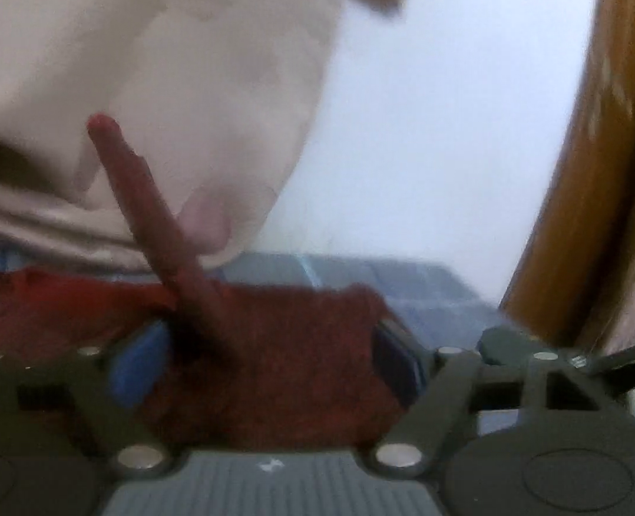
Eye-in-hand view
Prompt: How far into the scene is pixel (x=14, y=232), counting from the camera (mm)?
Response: 310

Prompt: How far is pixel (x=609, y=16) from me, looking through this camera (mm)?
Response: 734

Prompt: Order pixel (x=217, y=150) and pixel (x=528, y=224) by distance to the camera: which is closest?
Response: pixel (x=217, y=150)

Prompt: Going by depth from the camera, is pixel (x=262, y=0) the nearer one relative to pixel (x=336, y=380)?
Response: No

